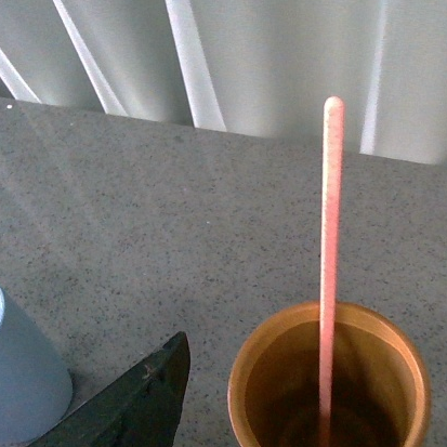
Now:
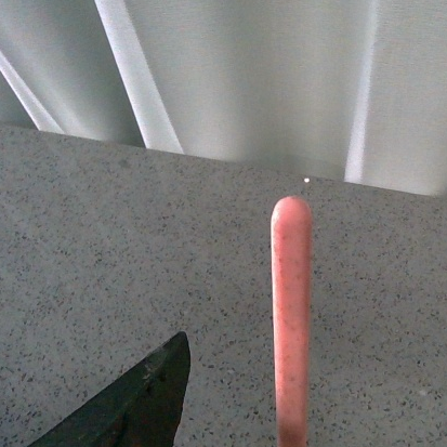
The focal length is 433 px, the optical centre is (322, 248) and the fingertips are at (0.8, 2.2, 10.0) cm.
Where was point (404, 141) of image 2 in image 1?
[409, 115]
